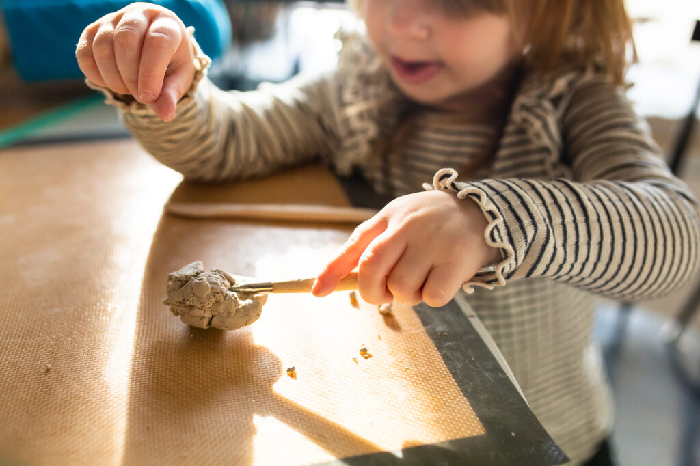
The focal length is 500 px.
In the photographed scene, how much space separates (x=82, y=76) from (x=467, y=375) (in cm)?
50

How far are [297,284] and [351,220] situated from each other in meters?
0.18

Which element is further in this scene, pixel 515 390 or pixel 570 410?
pixel 570 410

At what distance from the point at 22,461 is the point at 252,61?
1114 mm

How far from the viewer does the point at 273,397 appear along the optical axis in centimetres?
32

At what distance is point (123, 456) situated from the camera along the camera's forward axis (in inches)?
11.0

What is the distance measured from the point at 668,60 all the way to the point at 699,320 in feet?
2.12

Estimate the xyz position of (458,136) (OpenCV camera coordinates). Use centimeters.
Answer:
(14, -13, 66)

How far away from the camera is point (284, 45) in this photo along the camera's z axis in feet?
4.03

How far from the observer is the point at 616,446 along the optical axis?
2.98ft

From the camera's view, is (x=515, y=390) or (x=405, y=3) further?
(x=405, y=3)

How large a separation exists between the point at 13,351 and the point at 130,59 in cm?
23

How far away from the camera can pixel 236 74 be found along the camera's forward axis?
118cm

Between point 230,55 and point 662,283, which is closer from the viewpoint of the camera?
point 662,283

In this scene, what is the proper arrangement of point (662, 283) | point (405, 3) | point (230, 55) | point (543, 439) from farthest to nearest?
point (230, 55) > point (405, 3) > point (662, 283) > point (543, 439)

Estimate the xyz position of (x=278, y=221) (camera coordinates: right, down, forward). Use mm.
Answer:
(-76, -12, 534)

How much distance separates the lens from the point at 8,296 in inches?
16.0

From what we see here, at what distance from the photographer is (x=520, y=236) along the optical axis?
1.18 ft

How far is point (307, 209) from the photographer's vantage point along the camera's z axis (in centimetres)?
55

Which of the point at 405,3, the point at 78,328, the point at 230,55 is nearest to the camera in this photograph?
the point at 78,328

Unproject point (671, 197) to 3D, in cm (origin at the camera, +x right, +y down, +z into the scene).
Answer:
(29, -3, 45)

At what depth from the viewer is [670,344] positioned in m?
1.11

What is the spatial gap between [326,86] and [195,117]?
0.26 meters
